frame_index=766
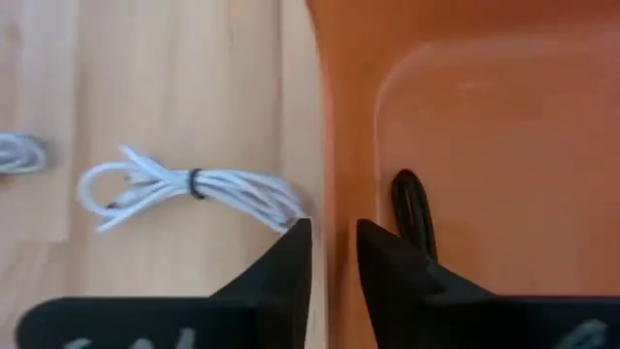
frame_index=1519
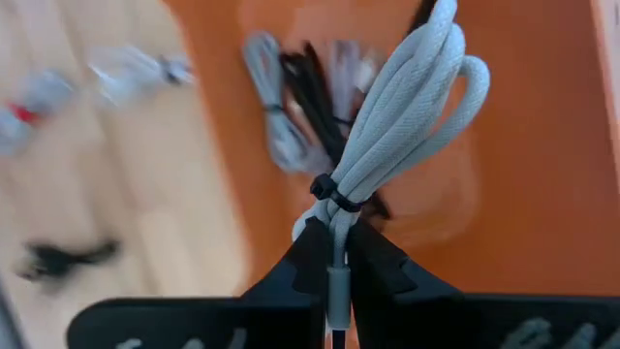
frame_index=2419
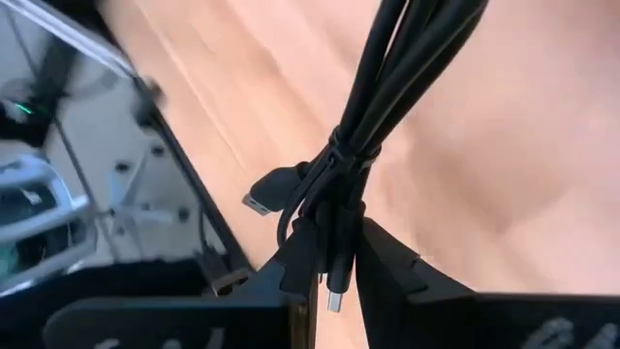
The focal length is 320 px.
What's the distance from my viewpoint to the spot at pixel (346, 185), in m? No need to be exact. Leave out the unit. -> 0.09
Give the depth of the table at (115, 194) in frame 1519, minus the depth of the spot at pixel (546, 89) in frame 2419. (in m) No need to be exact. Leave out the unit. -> 0.14
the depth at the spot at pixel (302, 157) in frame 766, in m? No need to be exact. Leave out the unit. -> 0.17
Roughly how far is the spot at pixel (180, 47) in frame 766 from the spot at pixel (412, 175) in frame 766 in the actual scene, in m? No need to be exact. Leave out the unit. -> 0.16
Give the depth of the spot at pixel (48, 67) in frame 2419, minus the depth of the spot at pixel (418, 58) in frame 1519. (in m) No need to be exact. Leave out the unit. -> 0.41
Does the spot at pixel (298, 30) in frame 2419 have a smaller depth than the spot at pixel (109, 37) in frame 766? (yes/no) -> no
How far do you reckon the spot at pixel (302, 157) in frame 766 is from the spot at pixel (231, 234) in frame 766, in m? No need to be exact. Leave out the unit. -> 0.06
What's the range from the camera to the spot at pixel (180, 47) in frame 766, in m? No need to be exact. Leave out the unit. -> 0.19
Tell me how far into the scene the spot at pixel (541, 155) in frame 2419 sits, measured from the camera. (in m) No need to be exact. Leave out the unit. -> 0.17
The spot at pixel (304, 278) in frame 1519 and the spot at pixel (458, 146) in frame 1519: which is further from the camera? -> spot at pixel (458, 146) in frame 1519
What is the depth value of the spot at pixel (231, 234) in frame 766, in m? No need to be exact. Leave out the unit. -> 0.18
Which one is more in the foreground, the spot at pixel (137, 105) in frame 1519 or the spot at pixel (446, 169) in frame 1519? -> spot at pixel (446, 169) in frame 1519
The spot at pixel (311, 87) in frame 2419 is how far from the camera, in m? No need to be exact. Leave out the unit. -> 0.25
